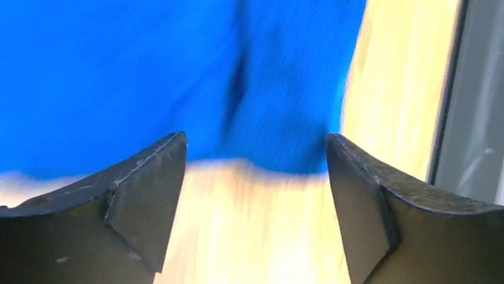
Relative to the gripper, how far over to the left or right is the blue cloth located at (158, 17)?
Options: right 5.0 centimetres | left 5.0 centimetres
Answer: left 5.0 centimetres
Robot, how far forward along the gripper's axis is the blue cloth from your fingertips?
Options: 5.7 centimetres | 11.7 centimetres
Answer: 5.7 centimetres
